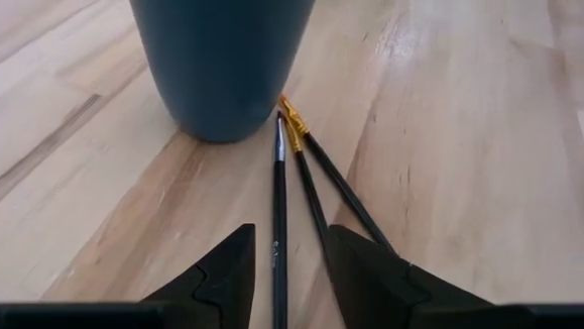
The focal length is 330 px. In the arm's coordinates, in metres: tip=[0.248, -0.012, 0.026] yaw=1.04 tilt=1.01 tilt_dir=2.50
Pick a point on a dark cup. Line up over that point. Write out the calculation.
Dark cup: pixel (221, 61)
Going straight down, the gripper lands at: (275, 278)
Offset right in the image ≈ -0.030 m
Offset up in the image ≈ 0.061 m
Image right, in the arm's axes = (cos(yaw), sin(yaw)) = (cos(1.04), sin(1.04)) = (0.506, 0.862)
Image up, in the arm's axes = (-sin(yaw), cos(yaw)) = (-0.862, 0.506)
Move = offset right × image right + offset up × image up = -0.030 × (0.506, 0.862) + 0.061 × (-0.862, 0.506) = (-0.068, 0.005) m
Target = tip + move = (0.248, -0.012) + (-0.068, 0.005) = (0.180, -0.007) m
Length of the move = √((-0.068)² + 0.005²) = 0.068 m
Lined up already (within 0.02 m)? 0.068 ≥ 0.02, so no
